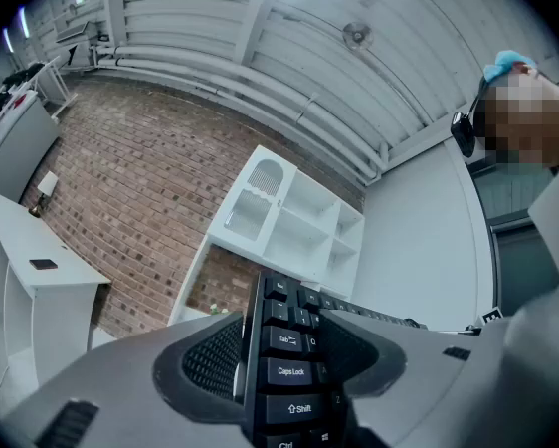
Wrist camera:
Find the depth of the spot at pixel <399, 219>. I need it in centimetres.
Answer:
around 117 cm
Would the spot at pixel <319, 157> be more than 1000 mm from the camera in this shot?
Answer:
yes
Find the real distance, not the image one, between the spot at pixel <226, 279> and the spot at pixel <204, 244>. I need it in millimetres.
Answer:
around 374 mm
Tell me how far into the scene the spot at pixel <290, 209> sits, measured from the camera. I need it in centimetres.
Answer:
around 118 cm
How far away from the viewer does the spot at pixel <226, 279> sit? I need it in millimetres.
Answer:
around 936 mm
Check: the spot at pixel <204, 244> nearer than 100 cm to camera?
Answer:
yes
